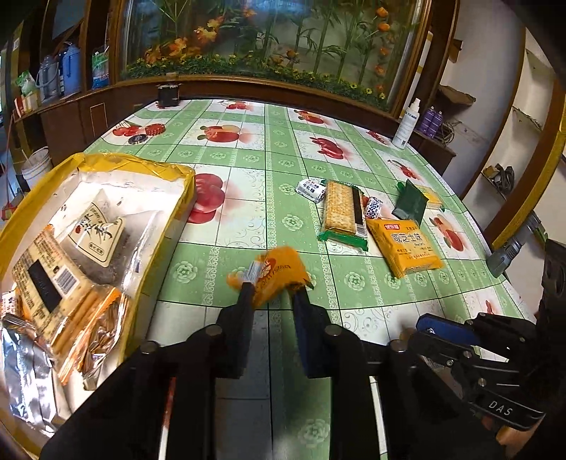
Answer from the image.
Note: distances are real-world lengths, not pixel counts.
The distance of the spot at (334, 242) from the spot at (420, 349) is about 13.6 cm.
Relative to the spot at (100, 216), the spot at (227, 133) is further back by 22.4 cm.
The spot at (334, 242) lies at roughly 21.8 cm from the camera.
